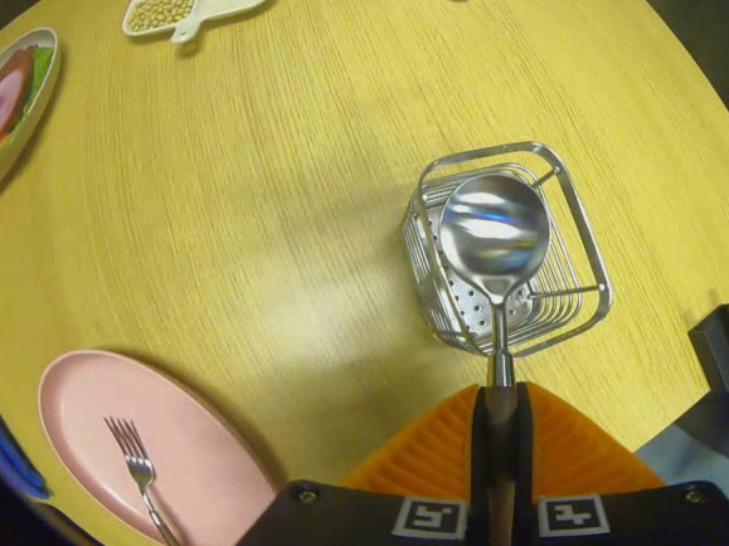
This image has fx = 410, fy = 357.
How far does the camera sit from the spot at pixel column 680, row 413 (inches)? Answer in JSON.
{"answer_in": 9.8}
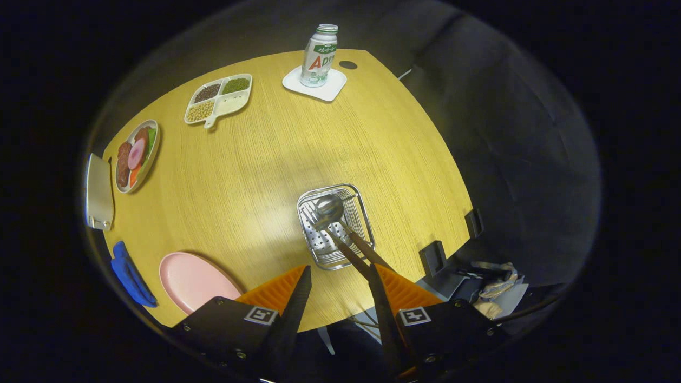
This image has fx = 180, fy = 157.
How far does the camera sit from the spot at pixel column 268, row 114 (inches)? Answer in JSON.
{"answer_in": 12.2}
